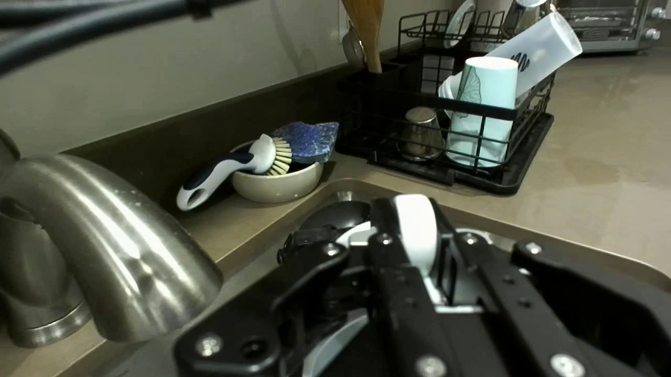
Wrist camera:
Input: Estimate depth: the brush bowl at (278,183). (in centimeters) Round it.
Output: 48 cm
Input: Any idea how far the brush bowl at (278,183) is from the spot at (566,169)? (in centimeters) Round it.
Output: 43 cm
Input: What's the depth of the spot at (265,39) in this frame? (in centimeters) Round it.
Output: 58 cm
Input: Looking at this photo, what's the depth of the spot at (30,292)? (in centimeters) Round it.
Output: 29 cm
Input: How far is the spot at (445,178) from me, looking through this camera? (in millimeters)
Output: 531 mm
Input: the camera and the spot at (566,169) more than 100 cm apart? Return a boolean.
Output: false
